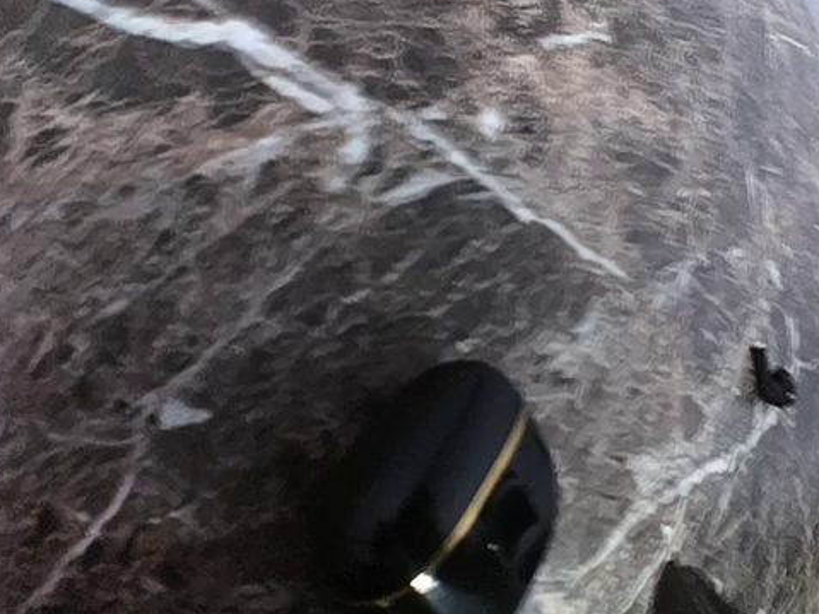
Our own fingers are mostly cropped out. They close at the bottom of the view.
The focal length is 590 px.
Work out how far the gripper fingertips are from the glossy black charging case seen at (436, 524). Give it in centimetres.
2.5 cm

